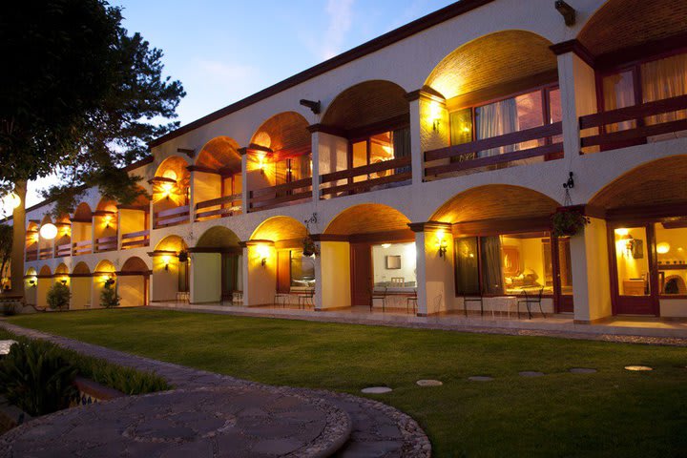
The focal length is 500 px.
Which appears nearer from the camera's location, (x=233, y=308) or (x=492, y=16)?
(x=492, y=16)

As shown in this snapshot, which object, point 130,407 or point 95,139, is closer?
point 130,407

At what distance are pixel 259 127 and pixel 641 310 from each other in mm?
15000

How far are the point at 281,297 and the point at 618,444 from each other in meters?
18.3

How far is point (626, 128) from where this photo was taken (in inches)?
521

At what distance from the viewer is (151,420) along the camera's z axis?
4812 mm

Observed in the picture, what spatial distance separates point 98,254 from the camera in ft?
106

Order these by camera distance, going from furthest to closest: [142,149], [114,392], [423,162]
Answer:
[142,149] > [423,162] > [114,392]

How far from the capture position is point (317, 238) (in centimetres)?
1783

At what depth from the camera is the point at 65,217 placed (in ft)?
128

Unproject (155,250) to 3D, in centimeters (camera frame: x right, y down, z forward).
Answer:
(-1015, 116, 2670)

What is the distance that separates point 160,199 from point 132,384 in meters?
22.4

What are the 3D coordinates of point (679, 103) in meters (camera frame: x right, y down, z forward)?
(7.35, -2.74, 10.83)

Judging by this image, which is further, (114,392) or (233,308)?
(233,308)

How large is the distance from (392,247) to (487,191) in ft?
18.7

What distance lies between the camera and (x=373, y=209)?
683 inches

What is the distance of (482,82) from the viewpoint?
15469mm

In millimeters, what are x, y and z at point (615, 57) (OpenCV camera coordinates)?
(7325, -4605, 13328)

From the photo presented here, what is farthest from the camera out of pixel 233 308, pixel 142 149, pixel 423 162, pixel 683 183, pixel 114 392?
pixel 142 149

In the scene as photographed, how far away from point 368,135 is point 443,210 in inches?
216

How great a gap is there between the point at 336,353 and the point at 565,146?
746cm

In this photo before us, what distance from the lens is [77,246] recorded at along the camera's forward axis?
115 feet

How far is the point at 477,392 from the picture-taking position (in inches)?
255
